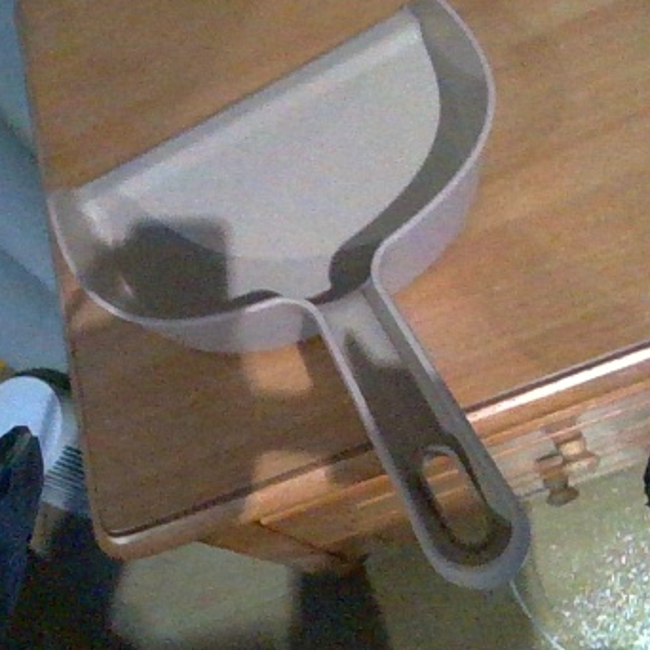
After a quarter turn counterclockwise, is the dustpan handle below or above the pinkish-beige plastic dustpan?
Above
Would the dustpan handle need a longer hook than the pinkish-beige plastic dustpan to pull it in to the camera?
No
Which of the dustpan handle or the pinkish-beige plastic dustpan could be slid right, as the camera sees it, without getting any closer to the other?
The dustpan handle
